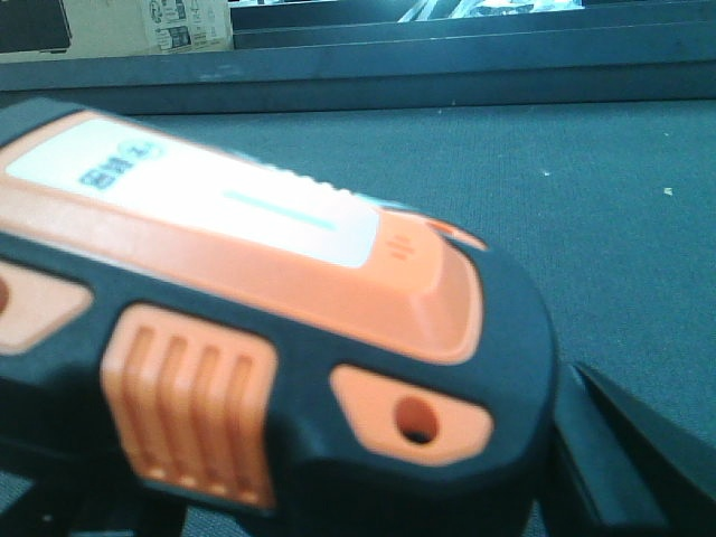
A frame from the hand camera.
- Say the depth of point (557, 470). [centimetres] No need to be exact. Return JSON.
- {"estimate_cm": 8}
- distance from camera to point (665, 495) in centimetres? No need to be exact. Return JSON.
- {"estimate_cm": 7}
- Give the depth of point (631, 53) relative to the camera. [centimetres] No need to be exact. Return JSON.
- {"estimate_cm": 60}
